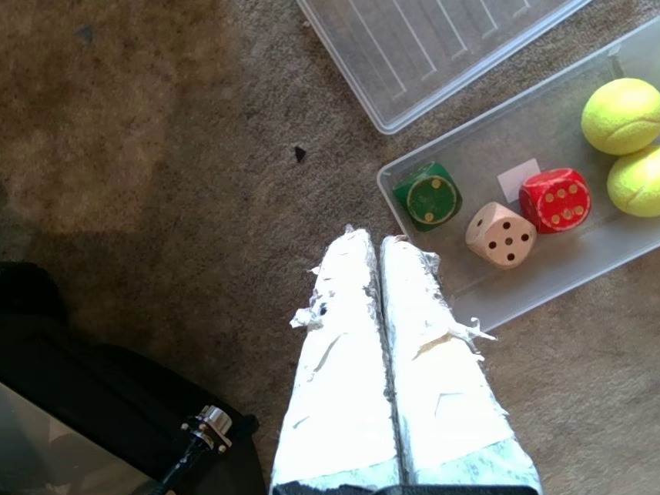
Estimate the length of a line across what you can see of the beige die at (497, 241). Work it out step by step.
Real size ≈ 4.9 cm
Opposite edges: (487, 260), (515, 213)
Size in the image = √((515 - 487)² + (260 - 213)²) = 55 px
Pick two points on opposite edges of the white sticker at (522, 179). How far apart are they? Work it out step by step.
Real size ≈ 4.0 cm
Opposite edges: (502, 190), (539, 171)
Size in the image = √((539 - 502)² + (190 - 171)²) = 42 px
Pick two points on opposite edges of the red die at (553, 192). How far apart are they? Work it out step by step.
Real size ≈ 5.7 cm
Opposite edges: (548, 171), (562, 232)
Size in the image = √((562 - 548)² + (232 - 171)²) = 63 px
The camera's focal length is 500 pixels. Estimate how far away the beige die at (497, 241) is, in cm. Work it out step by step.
Depth = focal length × real size / size in the image = 500 × 4.9 / 55 = 44.5 cm
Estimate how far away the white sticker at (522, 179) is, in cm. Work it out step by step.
Depth = focal length × real size / size in the image = 500 × 4.0 / 42 = 47.6 cm
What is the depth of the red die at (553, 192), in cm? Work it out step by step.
Depth = focal length × real size / size in the image = 500 × 5.7 / 63 = 45.2 cm
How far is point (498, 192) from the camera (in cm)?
49.4
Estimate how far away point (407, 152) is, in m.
0.49
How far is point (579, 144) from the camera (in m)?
0.48
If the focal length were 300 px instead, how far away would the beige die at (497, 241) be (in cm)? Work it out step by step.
Depth = focal length × real size / size in the image = 300 × 4.9 / 55 = 26.7 cm
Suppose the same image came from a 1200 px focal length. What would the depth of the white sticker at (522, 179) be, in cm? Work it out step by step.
Depth = focal length × real size / size in the image = 1200 × 4.0 / 42 = 114.3 cm
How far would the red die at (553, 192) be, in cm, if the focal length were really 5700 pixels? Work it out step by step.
Depth = focal length × real size / size in the image = 5700 × 5.7 / 63 = 515.7 cm
